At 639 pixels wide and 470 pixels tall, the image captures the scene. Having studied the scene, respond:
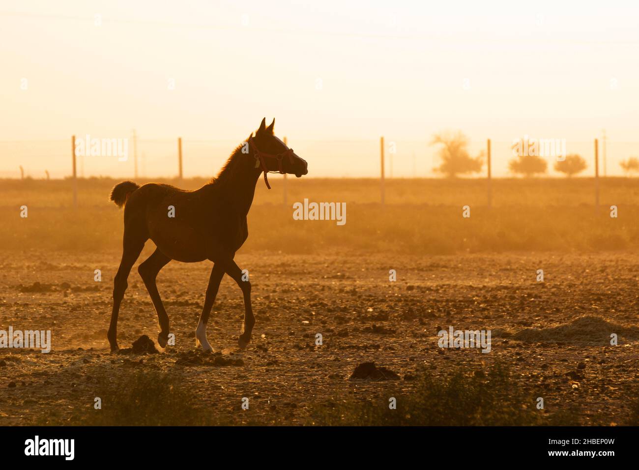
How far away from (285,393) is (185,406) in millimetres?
1317

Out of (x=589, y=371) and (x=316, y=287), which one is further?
(x=316, y=287)

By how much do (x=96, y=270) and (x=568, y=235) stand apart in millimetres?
14612

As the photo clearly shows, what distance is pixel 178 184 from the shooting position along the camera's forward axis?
31938mm

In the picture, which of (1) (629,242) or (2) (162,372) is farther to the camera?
(1) (629,242)

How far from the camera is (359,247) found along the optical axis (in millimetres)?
26438

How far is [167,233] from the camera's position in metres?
11.1

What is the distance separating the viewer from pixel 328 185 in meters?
76.4

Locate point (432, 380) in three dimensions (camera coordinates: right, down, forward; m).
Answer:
(1.06, 1.36, 8.53)

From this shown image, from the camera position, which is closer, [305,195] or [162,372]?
[162,372]

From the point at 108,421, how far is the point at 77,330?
594cm

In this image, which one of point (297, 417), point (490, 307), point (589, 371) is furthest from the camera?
point (490, 307)

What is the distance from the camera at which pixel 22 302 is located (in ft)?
50.9

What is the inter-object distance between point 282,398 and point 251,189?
11.4ft

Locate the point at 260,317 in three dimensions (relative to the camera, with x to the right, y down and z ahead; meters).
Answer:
(-0.89, 1.24, 13.67)

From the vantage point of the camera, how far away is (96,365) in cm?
979

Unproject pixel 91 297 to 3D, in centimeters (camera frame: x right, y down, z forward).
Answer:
(-406, 111, 1620)

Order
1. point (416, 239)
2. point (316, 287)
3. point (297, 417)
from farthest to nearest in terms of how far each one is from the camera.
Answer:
1. point (416, 239)
2. point (316, 287)
3. point (297, 417)

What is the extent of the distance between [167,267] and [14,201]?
2954 centimetres

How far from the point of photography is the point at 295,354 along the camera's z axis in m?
10.6

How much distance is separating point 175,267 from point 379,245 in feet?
21.5

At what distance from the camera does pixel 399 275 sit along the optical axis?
67.1ft

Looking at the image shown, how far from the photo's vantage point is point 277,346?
36.7 feet
